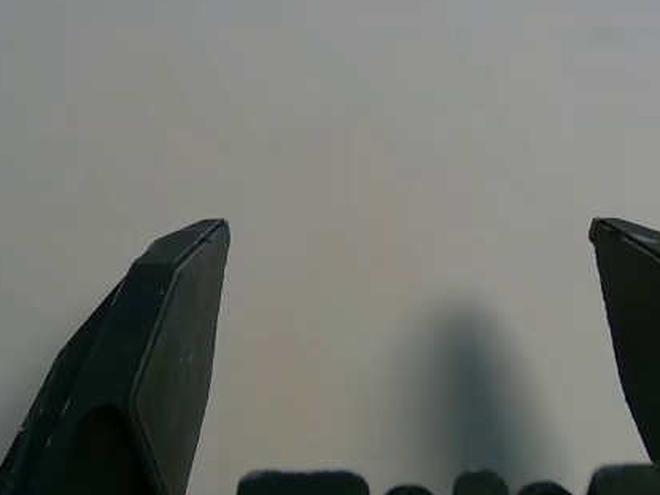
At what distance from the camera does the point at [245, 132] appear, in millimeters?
208

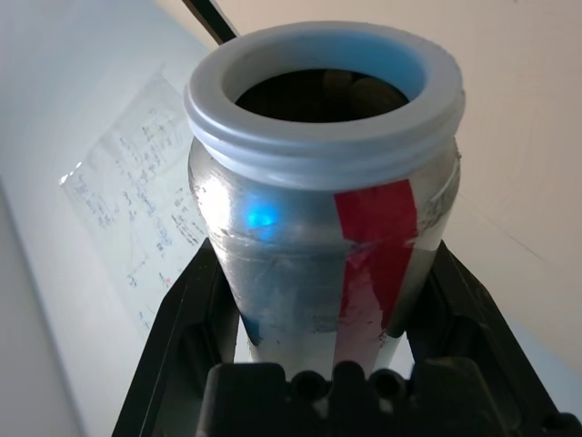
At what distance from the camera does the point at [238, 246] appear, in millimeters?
66

